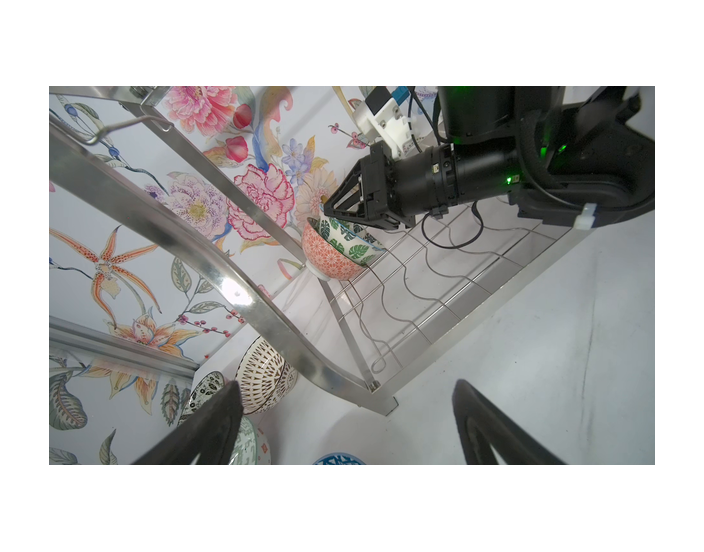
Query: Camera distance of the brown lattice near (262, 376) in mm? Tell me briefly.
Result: The depth of the brown lattice near (262, 376) is 372 mm.
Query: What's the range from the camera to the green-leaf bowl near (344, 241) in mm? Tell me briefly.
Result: The estimated depth of the green-leaf bowl near (344, 241) from the camera is 289 mm.
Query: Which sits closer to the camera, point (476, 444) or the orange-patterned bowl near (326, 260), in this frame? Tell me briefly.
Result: Comparing point (476, 444) with the orange-patterned bowl near (326, 260), the nearer to the camera is point (476, 444).
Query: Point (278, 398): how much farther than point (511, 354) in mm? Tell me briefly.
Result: Depth-wise, point (278, 398) exceeds point (511, 354) by 83 mm.
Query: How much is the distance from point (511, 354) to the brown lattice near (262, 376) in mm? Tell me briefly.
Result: Taking depth into account, point (511, 354) and the brown lattice near (262, 376) are 359 mm apart.
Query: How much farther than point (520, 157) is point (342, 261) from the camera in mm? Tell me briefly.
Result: From the viewpoint, point (342, 261) is farther than point (520, 157) by approximately 144 mm.
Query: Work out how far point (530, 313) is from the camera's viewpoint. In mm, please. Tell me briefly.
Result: The depth of point (530, 313) is 229 mm.
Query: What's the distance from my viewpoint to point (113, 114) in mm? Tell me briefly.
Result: In camera coordinates, point (113, 114) has a depth of 320 mm.
